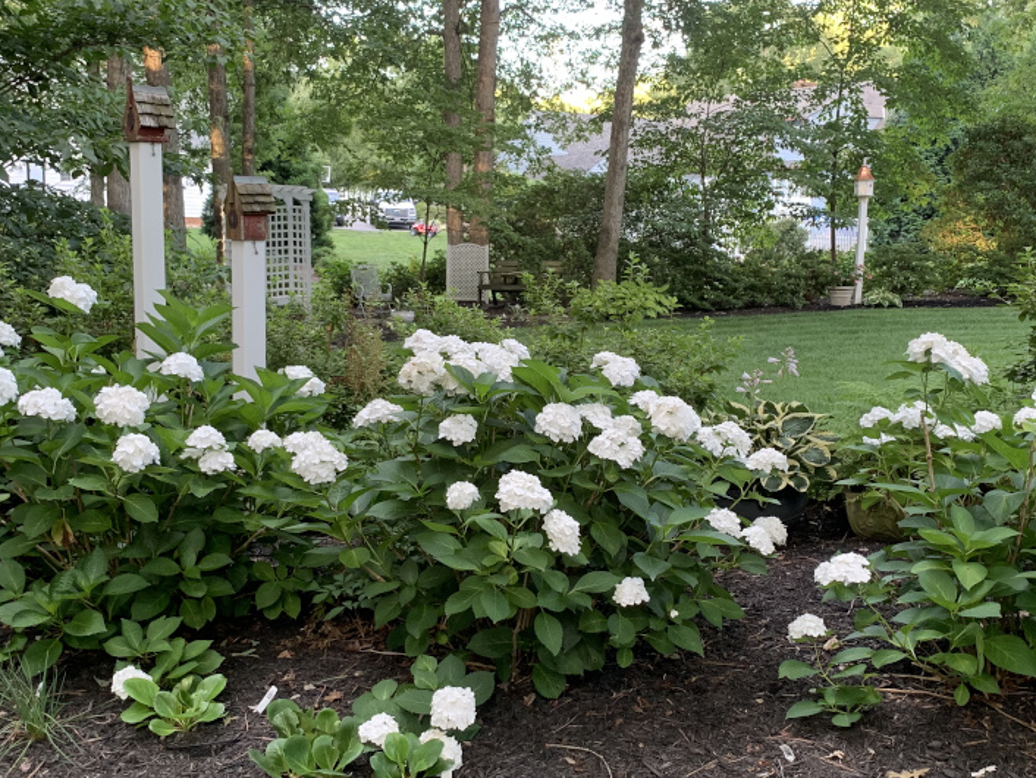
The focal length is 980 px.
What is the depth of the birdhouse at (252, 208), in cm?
394.5
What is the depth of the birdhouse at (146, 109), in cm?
423.0
